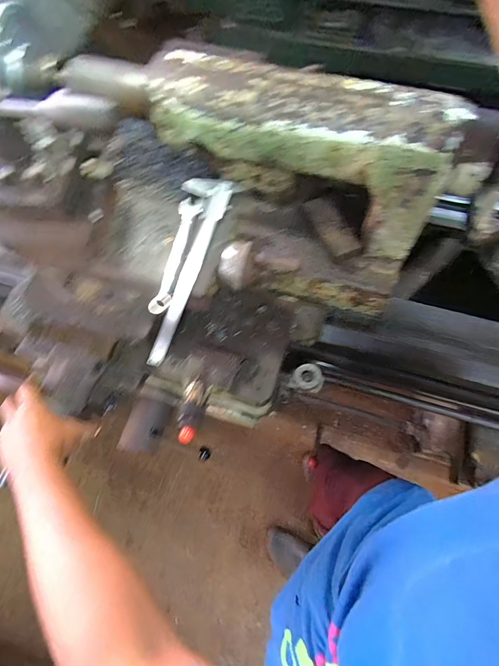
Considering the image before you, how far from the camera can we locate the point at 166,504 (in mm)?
1347

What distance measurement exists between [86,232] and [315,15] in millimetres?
1498

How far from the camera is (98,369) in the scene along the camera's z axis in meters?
0.55

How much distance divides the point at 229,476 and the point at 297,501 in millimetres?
268

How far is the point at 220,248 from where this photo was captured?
19.91 inches

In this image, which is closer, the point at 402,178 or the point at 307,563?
the point at 402,178

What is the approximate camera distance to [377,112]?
1.384ft

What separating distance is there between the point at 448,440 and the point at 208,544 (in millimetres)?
904

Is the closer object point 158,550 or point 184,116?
point 184,116

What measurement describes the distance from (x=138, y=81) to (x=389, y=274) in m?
0.47

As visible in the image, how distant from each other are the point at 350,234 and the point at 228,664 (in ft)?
4.46

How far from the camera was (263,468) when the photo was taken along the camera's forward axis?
137.4 centimetres

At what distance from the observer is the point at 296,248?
0.57 meters

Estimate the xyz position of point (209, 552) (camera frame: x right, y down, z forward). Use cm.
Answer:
(-14.7, 80.1, 131.4)

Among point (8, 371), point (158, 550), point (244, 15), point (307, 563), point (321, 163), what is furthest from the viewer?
point (244, 15)

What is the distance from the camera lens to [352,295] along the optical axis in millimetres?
582

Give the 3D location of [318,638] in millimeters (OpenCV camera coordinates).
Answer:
(88, 393, 468)

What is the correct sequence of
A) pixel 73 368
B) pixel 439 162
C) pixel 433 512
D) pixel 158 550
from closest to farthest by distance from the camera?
pixel 433 512
pixel 439 162
pixel 73 368
pixel 158 550

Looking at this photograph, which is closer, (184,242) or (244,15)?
(184,242)

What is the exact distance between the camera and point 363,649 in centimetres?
31.3

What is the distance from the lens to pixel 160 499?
52.96 inches

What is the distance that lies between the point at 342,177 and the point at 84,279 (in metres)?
0.41

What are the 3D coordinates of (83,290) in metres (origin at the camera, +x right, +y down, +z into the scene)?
(-0.254, -0.066, 0.540)
